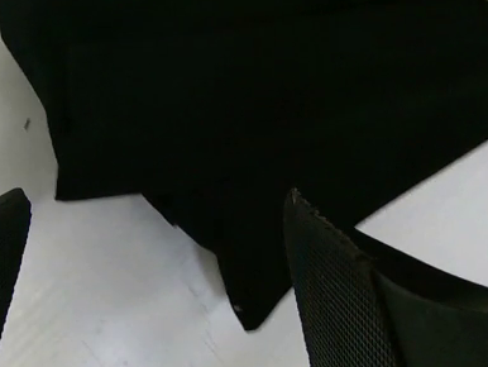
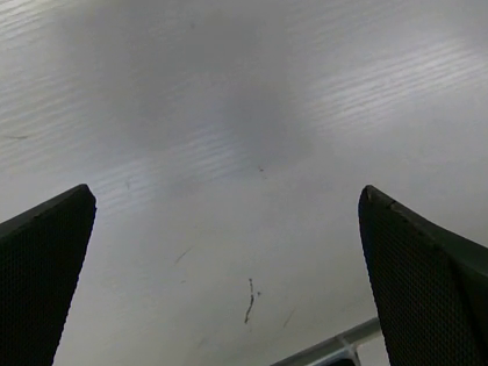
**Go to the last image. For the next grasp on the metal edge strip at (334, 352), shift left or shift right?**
right

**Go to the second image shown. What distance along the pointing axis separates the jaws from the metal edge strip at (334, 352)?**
roughly 22 mm

